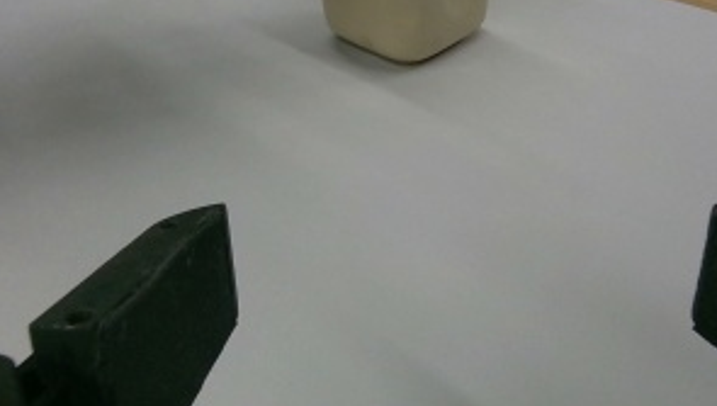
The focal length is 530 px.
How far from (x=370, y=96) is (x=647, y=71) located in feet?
0.512

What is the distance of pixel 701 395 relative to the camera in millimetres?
147

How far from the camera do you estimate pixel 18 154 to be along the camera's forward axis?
265 millimetres

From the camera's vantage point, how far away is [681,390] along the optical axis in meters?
0.149

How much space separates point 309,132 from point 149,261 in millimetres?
189

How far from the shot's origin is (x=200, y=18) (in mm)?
366

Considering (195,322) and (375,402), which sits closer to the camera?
(195,322)

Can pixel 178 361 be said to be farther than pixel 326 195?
No

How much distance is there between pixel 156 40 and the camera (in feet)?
1.132

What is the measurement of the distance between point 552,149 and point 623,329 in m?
0.096

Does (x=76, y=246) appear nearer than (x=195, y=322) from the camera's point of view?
No

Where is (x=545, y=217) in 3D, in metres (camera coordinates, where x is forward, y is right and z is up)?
(0.205, 0.075, -0.006)

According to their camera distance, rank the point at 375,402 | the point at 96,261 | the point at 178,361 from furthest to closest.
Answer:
the point at 96,261 > the point at 375,402 > the point at 178,361

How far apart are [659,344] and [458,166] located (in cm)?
10.8

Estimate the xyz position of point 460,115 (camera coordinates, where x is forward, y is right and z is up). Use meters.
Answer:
(0.261, 0.052, 0.044)

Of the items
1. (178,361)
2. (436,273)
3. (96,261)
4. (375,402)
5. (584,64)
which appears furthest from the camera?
(584,64)

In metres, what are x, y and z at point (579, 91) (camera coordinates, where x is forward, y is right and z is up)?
(0.269, 0.118, 0.060)

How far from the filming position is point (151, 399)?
7.1 cm

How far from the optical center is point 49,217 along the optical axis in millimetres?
230

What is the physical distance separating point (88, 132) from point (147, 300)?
234 mm

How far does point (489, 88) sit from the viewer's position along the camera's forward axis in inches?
10.88

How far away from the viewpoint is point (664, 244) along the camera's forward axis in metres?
0.189

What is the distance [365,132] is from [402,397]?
0.136 m
